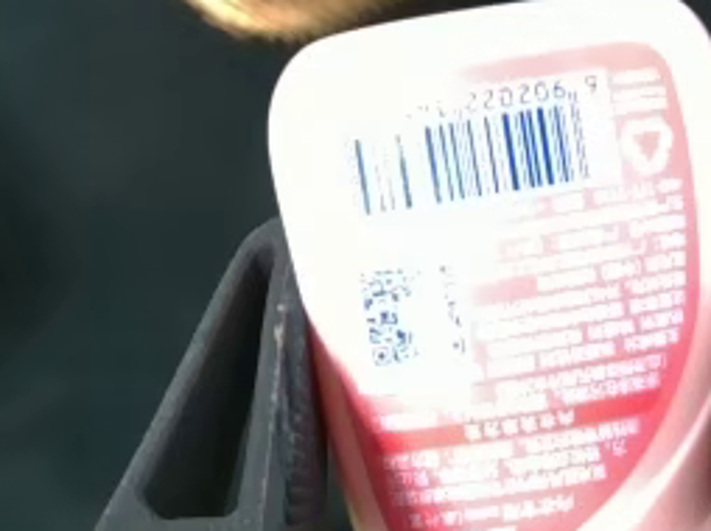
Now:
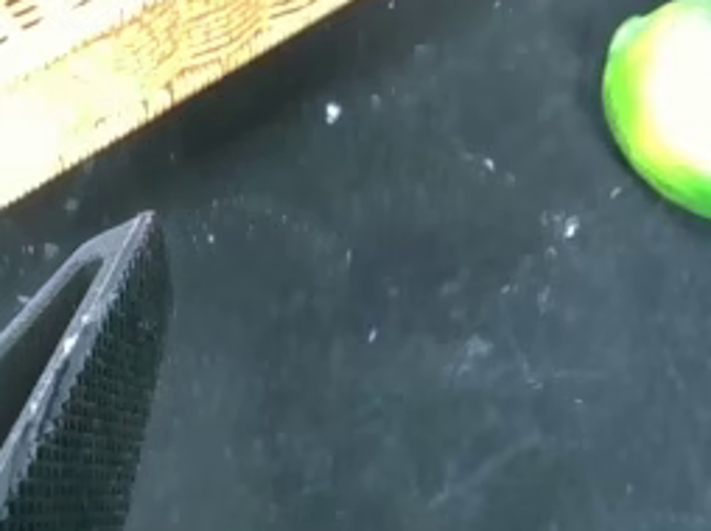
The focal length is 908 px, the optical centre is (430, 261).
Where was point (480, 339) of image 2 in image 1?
out of view
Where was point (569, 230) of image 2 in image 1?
out of view
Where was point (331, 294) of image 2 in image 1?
out of view
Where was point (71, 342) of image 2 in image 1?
on the gripper
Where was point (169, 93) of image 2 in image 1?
out of view
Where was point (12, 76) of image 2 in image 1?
out of view
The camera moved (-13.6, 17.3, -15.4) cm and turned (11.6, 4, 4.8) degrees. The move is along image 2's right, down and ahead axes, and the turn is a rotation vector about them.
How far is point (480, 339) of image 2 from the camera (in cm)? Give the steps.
Match in image 1: out of view, so can't triangulate
Depth ≈ 29.7 cm
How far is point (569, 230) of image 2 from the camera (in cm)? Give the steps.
Match in image 1: out of view, so can't triangulate
Depth ≈ 31.3 cm
